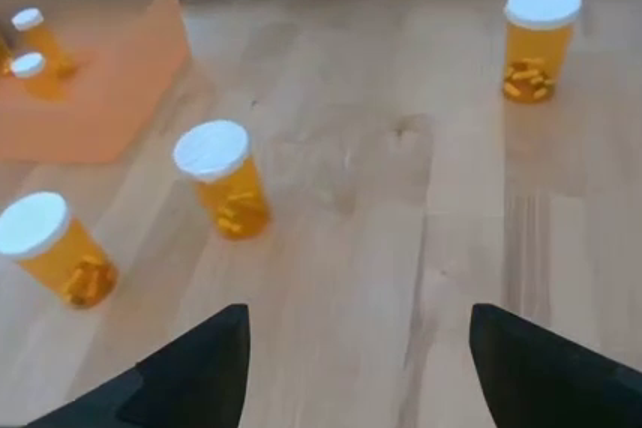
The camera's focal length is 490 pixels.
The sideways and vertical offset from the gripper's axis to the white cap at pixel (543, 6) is 133 mm right and 93 mm up.
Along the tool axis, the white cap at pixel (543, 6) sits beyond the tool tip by 246 mm.
